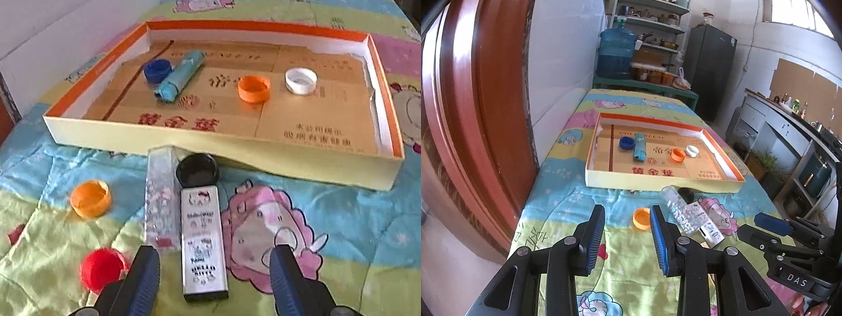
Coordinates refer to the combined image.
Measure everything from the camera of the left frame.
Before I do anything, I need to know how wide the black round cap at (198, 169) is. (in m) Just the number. 0.031
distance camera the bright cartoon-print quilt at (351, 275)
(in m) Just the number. 0.176
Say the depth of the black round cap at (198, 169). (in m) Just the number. 0.233
